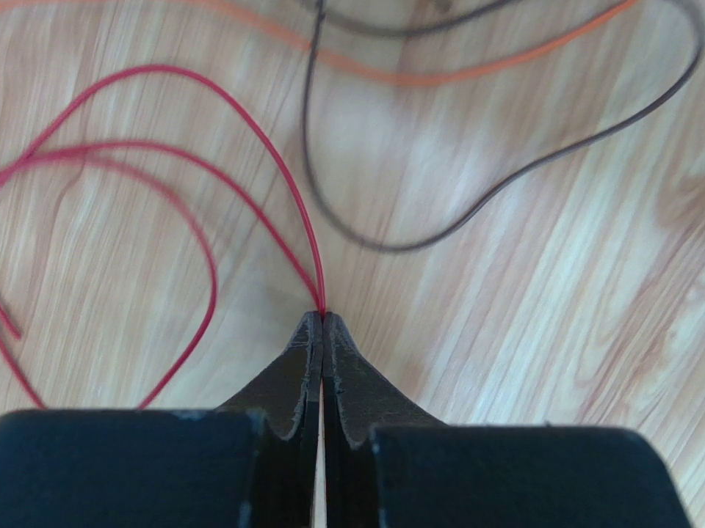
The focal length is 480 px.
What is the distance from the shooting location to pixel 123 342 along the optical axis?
0.506 feet

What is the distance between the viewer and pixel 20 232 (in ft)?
0.485

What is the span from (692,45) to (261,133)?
4.83 inches

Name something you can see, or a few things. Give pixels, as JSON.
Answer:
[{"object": "red cable", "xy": [134, 140]}]

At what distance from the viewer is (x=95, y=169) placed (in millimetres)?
144

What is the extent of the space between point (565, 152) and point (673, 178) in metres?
0.032

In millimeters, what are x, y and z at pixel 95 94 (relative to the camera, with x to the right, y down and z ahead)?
(-78, -51, 140)

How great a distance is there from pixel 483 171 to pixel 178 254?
9.7cm

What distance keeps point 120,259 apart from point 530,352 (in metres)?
0.134

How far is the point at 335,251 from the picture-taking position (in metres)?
0.148

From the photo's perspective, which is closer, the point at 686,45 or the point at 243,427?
the point at 243,427

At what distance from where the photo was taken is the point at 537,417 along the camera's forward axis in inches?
6.18

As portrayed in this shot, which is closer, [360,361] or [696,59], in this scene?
[360,361]

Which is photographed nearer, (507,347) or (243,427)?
(243,427)

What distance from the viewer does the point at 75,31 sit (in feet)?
0.448

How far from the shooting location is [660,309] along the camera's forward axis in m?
0.150

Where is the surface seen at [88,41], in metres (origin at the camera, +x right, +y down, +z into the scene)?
(-0.079, -0.067, 0.137)

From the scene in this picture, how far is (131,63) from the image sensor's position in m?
0.138
